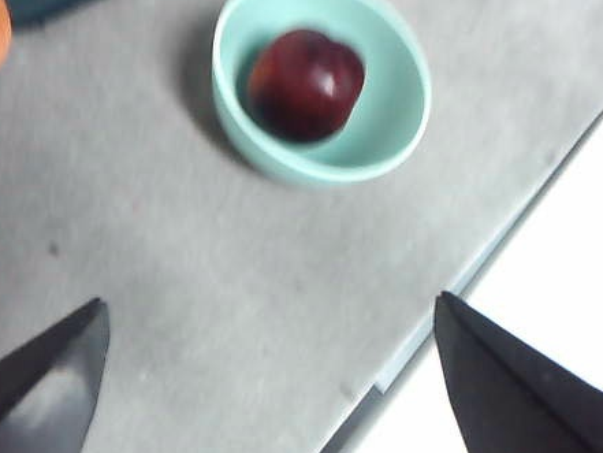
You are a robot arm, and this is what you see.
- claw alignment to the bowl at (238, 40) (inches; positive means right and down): -0.8, -0.5
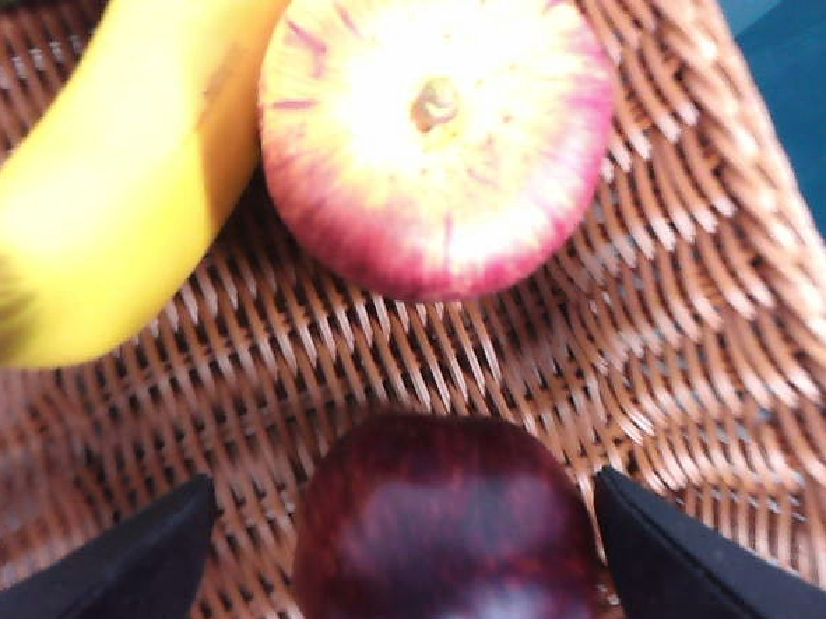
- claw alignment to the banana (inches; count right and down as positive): -2.1, -2.2
